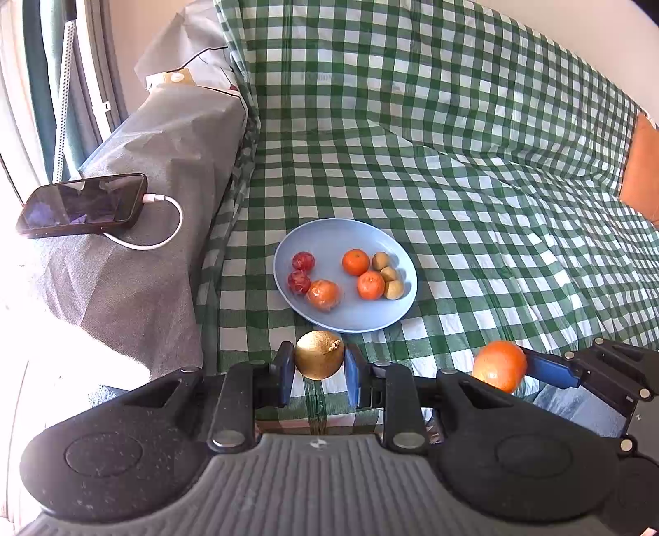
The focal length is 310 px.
If this camera image were flipped horizontally once, which side of the small round golden-brown fruit near [319, 350] would the black phone be on: right or left?
A: left
B: right
=> B
If a function returns true when its first argument is nearer the camera, does `check(the black phone, the small round golden-brown fruit near [319, 350])` return true?
A: no
B: yes
=> A
Would the claim 'the small round golden-brown fruit near [319, 350] sits to the left of the black phone from the camera's view' be accurate?
A: no
B: yes
=> A
Moving the green checked cloth near [440, 125] the least distance sideways to touch a side border, which border, right or left, would it touch?
A: left
B: right
=> B
Pulled directly away from the camera, would the black phone lead the way ahead of the small round golden-brown fruit near [319, 350]?
A: no
B: yes
=> B
A puck slides from the green checked cloth near [440, 125] horizontally toward the left border of the image. Will it go over the image's central vertical line?
A: yes
B: no
=> A
